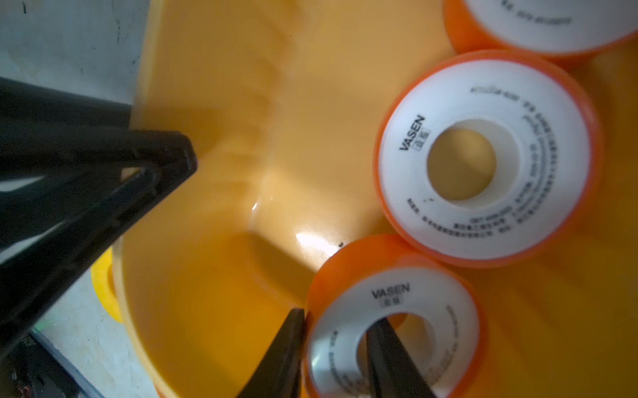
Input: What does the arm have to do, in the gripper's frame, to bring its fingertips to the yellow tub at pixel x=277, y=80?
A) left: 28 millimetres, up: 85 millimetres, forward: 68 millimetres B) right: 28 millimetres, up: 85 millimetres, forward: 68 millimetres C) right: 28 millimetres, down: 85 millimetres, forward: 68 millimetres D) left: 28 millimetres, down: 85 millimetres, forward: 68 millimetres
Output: A
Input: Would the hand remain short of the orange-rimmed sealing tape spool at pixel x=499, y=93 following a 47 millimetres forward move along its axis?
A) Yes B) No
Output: B
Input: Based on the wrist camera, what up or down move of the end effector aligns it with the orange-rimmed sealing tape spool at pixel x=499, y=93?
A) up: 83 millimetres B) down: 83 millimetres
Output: A
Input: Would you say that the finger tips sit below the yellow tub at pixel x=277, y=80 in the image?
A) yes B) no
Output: A
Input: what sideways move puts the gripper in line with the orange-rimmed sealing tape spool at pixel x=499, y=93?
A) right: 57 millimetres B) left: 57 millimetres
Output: A
